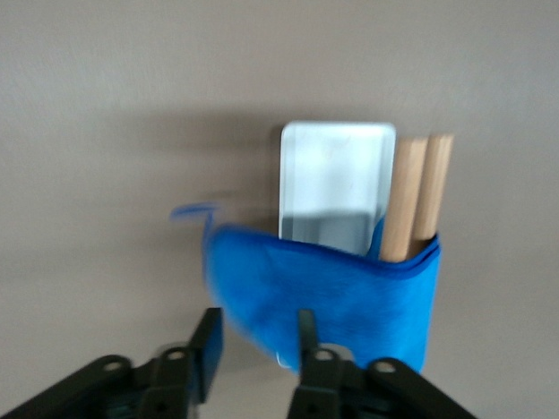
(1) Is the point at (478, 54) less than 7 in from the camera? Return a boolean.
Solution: false
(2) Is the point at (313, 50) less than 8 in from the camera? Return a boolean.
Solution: false
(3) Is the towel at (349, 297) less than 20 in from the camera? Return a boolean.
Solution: true
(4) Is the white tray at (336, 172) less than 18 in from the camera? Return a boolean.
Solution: true
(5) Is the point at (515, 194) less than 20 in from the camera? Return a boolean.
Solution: true
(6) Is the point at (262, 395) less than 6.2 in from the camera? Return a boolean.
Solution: false
